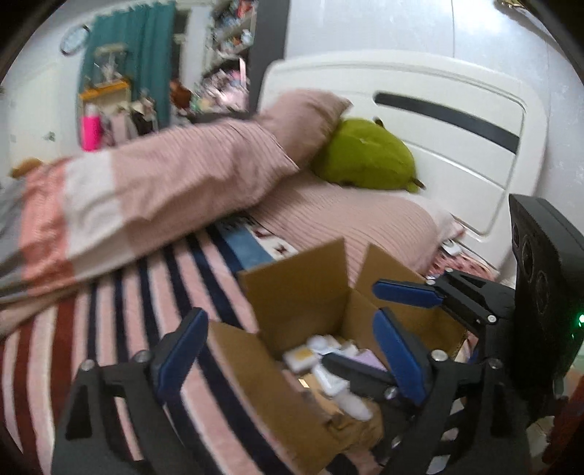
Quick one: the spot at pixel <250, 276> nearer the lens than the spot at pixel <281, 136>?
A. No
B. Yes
B
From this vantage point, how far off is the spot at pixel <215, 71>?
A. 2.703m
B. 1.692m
B
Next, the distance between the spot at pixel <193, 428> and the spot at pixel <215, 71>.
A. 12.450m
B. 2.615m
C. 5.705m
B
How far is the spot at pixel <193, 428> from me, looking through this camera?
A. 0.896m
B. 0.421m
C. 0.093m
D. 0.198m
D
